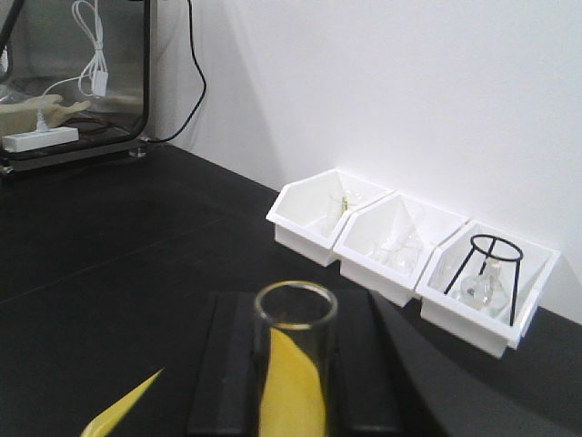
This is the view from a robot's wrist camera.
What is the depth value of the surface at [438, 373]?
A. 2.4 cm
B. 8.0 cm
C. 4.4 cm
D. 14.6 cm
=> B.
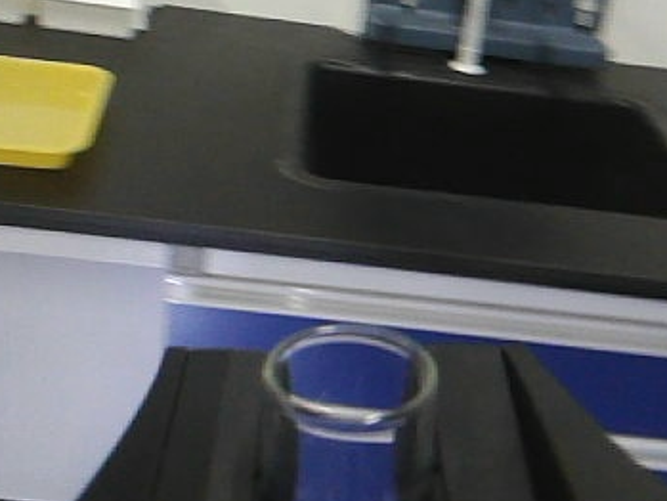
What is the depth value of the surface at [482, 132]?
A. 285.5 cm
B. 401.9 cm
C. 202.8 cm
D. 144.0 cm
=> D.
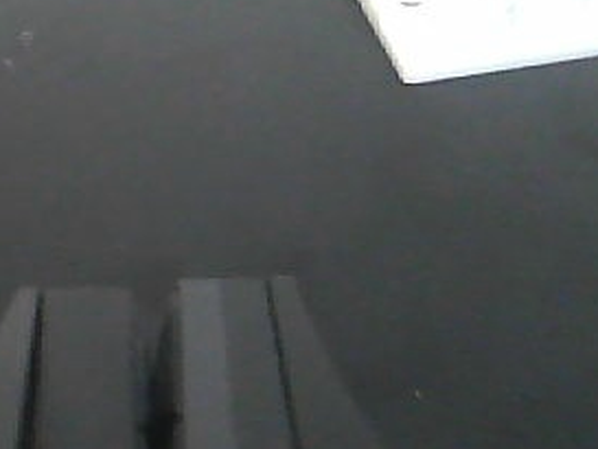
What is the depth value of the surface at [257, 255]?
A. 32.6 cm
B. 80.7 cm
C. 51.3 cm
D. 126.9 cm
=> A.
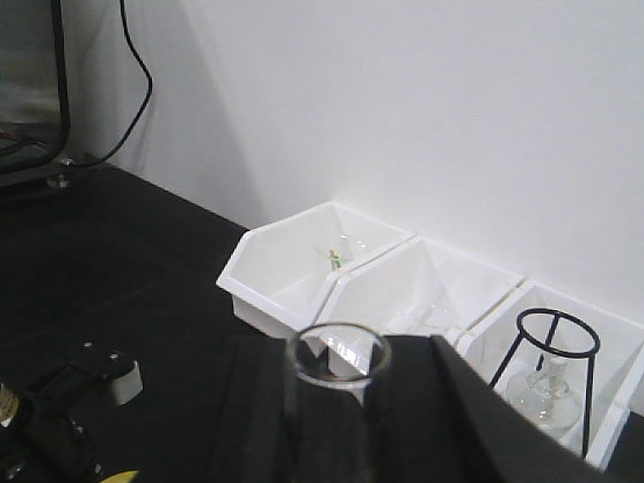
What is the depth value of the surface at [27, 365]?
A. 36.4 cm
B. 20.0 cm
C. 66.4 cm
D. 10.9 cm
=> C.
